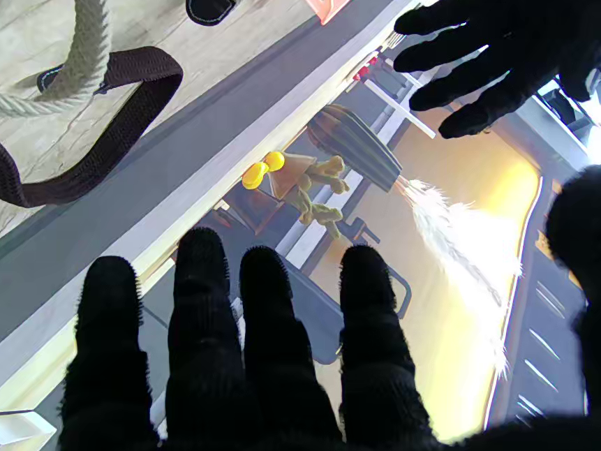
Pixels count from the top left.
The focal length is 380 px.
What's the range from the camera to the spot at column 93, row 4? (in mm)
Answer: 151 mm
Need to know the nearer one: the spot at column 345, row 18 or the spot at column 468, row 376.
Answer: the spot at column 468, row 376
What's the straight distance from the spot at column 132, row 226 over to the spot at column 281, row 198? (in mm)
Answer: 221 mm
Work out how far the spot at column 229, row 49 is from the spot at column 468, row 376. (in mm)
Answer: 601 mm
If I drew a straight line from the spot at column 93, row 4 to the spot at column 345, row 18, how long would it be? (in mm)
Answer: 836 mm
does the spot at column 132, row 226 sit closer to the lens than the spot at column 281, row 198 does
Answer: yes
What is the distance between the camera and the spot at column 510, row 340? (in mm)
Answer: 687 mm
